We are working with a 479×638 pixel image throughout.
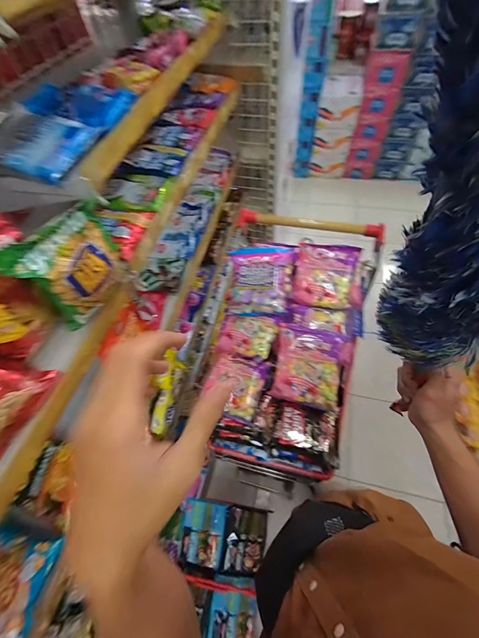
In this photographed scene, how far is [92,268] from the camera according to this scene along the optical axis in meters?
0.406

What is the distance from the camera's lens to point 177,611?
0.250 metres

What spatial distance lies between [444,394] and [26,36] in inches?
40.67

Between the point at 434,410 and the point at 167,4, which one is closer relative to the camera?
the point at 434,410

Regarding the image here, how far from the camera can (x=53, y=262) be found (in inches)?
14.39

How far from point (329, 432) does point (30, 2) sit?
79.8 cm

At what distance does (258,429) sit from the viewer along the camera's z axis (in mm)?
642

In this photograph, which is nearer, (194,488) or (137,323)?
(137,323)

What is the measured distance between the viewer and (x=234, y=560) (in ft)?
3.001

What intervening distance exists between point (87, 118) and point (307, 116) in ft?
7.360

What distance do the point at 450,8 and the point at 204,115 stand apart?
0.802 metres

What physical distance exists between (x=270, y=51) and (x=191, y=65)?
0.384 metres

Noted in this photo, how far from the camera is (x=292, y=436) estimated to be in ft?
2.107

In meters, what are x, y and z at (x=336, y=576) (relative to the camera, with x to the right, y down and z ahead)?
(0.121, 0.320, 0.346)

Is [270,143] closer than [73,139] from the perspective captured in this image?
No

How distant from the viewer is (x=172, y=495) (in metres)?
0.174

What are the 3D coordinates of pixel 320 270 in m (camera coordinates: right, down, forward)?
(0.205, -0.122, 0.701)

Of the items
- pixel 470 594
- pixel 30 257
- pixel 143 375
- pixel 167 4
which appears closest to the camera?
pixel 143 375

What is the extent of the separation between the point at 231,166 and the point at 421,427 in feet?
3.593

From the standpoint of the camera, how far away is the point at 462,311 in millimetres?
248

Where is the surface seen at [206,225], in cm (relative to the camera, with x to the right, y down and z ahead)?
(-10.9, -31.2, 93.7)

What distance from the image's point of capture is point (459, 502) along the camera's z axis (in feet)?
1.188

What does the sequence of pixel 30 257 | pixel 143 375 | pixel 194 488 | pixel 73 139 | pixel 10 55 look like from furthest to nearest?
pixel 194 488
pixel 10 55
pixel 73 139
pixel 30 257
pixel 143 375
